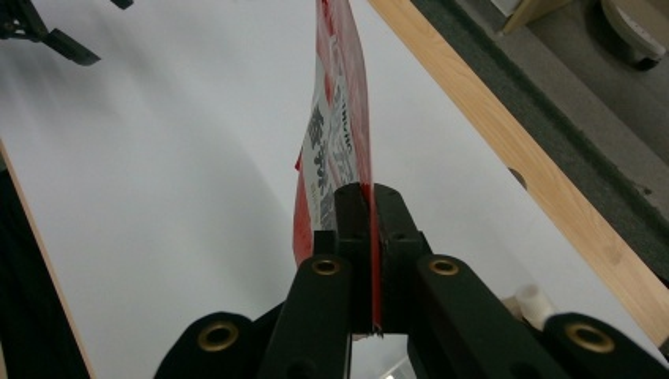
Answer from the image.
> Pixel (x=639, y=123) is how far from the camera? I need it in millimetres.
roughly 1361 millimetres
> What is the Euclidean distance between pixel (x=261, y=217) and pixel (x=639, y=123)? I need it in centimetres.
roughly 166.1 centimetres
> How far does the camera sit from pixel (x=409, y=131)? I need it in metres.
roughly 0.441 metres
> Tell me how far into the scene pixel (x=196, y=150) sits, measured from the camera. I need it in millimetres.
roughly 390 millimetres
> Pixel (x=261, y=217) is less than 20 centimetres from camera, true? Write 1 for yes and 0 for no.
0
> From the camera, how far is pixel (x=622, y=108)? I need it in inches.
roughly 54.3 inches
